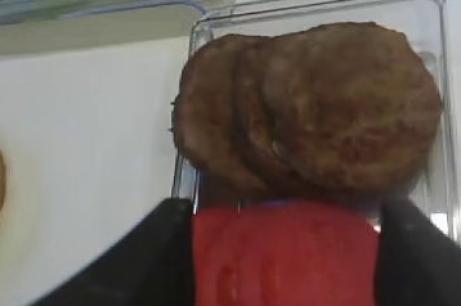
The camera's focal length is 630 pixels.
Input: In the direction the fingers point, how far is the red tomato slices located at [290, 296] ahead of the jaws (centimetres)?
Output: about 12.2 cm
